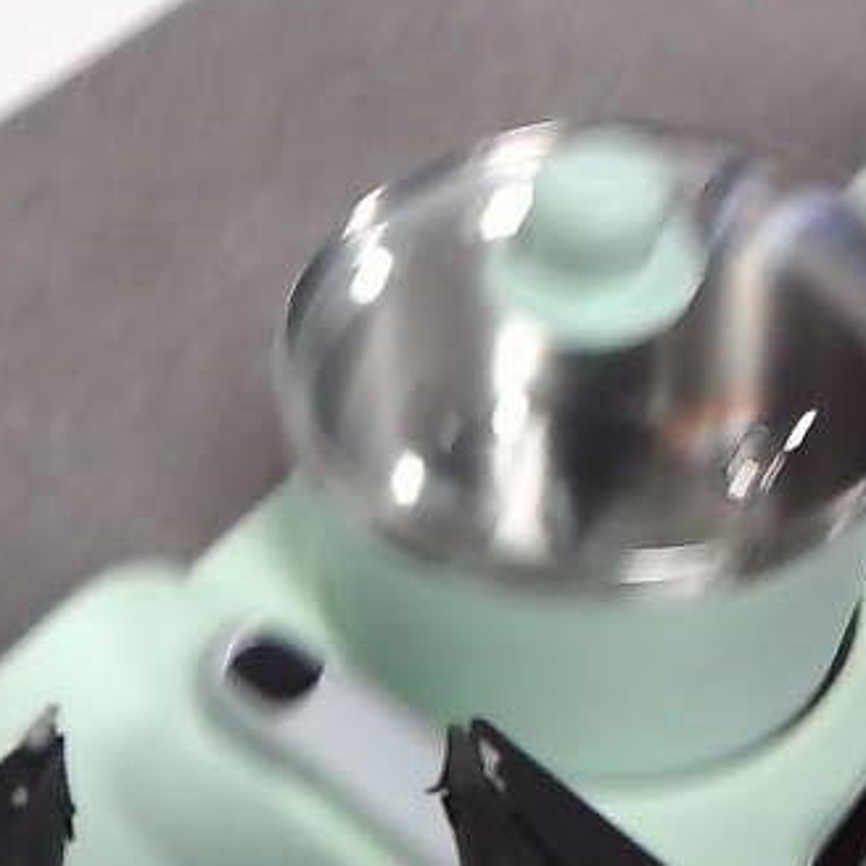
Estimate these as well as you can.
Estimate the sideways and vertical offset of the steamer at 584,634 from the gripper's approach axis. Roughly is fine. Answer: Right by 7 cm; down by 5 cm
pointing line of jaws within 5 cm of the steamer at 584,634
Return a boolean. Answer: False
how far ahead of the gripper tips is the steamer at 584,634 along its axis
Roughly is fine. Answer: Around 13 cm
